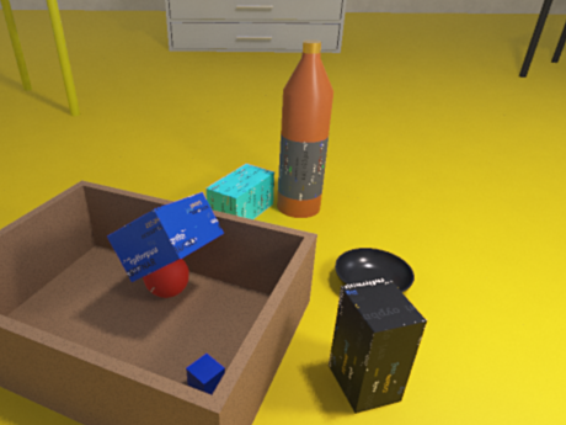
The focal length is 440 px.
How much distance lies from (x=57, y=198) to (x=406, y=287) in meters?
0.545

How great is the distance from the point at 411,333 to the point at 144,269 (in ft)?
1.014

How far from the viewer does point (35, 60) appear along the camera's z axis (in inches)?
76.55

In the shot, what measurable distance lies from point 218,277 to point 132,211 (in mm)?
172

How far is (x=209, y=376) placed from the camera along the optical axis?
1.609ft

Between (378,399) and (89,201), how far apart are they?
0.526 meters

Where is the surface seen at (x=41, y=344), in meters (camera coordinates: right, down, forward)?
(-0.237, 0.129, 0.409)

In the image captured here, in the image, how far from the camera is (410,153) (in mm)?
1178

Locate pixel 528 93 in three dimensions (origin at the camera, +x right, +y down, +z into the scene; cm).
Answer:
(87.2, -42.2, 170.5)

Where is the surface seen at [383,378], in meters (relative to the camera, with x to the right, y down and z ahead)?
(0.109, 0.181, 0.483)

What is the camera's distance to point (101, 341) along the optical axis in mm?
564

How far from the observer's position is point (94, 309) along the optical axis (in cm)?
61.5

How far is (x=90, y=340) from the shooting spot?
0.564 m

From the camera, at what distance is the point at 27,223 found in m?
0.601

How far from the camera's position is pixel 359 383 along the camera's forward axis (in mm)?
481

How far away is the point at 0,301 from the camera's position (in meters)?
0.578
